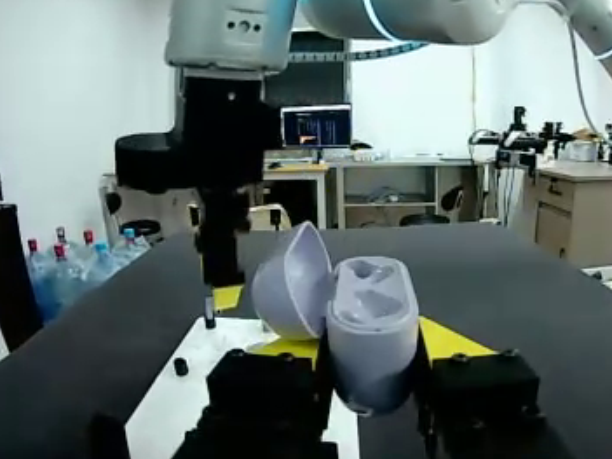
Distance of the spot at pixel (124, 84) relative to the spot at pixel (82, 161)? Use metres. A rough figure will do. approx. 0.8 metres
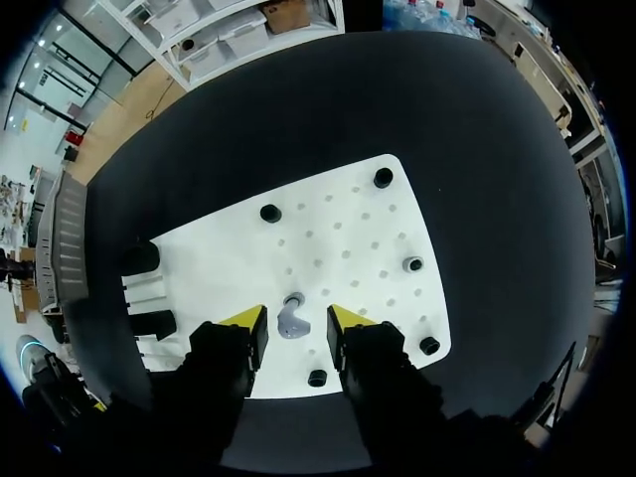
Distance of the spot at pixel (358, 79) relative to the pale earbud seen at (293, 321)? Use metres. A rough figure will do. approx. 0.2 metres
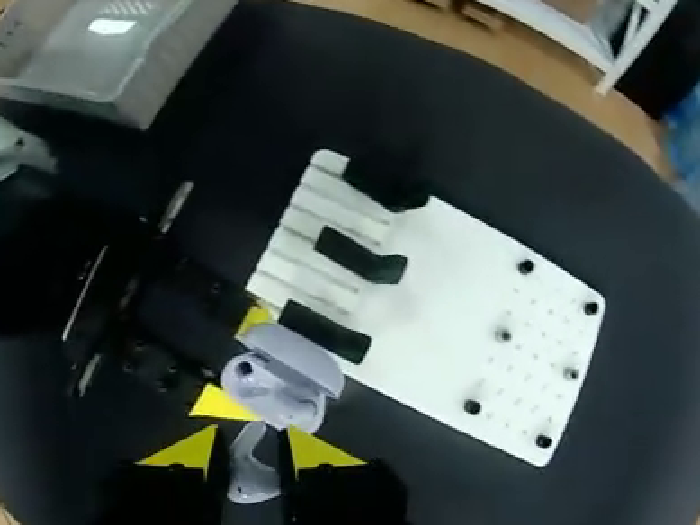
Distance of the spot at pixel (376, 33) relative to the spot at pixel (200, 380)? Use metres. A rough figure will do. approx. 0.4 metres
